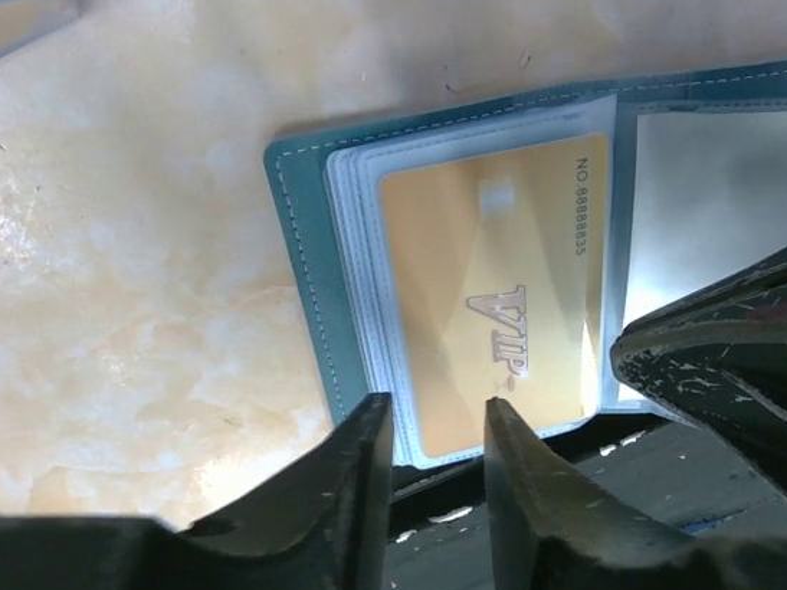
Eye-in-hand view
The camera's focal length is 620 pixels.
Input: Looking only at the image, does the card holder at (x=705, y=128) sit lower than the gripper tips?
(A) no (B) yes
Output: A
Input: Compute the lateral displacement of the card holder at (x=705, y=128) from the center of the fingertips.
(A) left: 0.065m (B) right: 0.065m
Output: B
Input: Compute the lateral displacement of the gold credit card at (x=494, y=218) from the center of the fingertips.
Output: Right: 0.014m.
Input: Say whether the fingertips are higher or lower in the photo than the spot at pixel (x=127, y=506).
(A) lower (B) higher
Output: B
